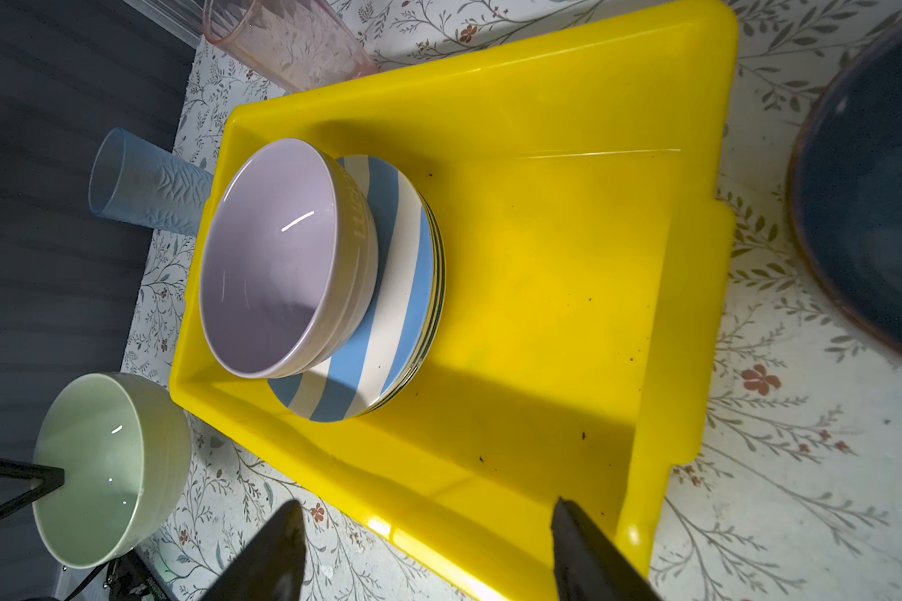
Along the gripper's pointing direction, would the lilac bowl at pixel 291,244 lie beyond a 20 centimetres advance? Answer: Yes.
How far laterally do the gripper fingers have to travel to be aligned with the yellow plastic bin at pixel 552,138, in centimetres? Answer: Probably 8.2 centimetres right.
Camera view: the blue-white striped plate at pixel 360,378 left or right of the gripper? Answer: Hmm, left.
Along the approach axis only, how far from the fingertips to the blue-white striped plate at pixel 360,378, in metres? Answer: About 0.170 metres along the axis.
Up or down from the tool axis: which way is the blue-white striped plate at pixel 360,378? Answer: Move down.
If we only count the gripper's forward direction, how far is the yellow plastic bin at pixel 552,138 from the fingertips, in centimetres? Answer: Looks like 20.7 centimetres.
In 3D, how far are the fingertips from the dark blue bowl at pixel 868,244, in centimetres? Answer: That's about 23.5 centimetres.
